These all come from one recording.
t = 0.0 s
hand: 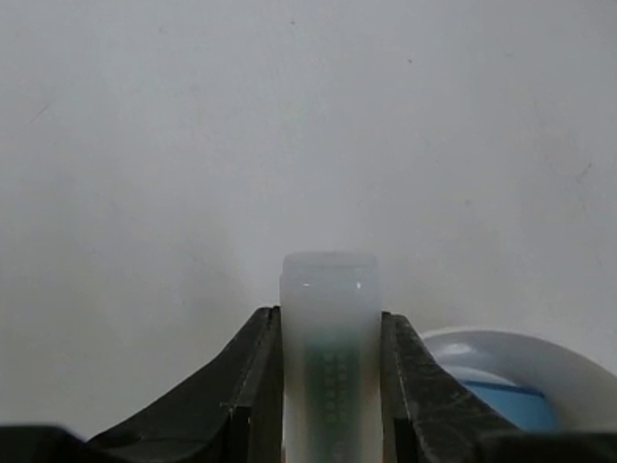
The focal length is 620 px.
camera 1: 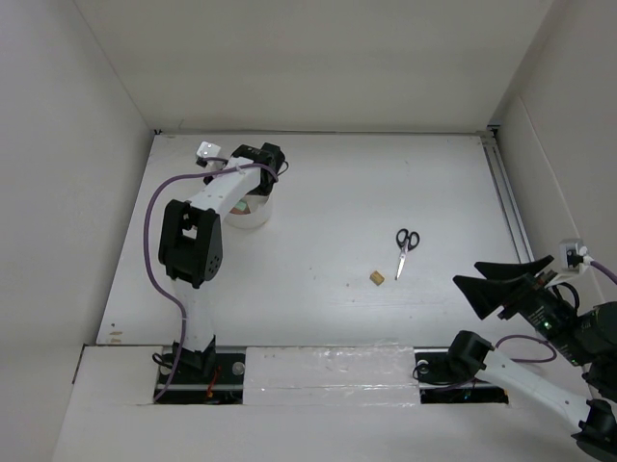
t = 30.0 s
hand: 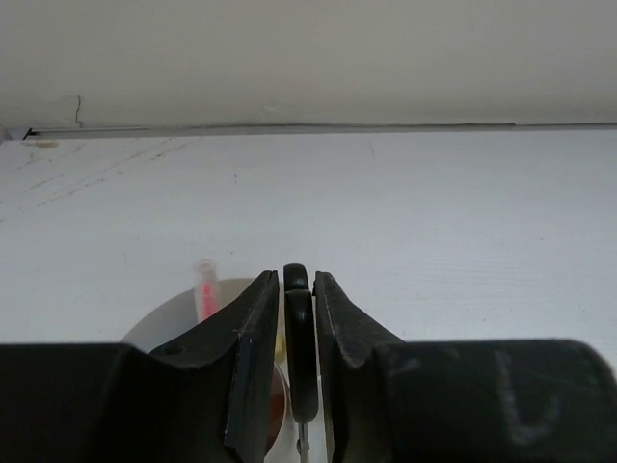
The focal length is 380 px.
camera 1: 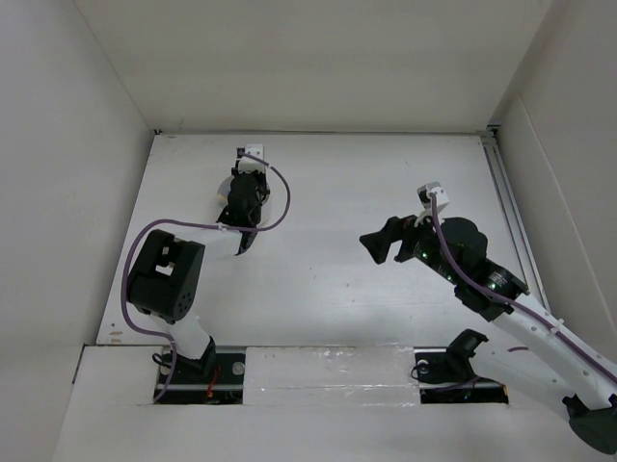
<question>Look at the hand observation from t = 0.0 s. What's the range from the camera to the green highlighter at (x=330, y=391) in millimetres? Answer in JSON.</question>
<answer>{"answer_mm": 126}</answer>
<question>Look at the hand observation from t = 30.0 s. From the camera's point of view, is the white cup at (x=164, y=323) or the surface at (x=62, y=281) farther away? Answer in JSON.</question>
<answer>{"answer": "surface at (x=62, y=281)"}</answer>
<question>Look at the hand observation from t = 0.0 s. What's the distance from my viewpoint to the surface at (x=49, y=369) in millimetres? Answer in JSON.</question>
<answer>{"answer_mm": 292}</answer>
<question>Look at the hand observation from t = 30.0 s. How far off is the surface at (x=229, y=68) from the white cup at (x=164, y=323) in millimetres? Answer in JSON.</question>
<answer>{"answer_mm": 293}</answer>
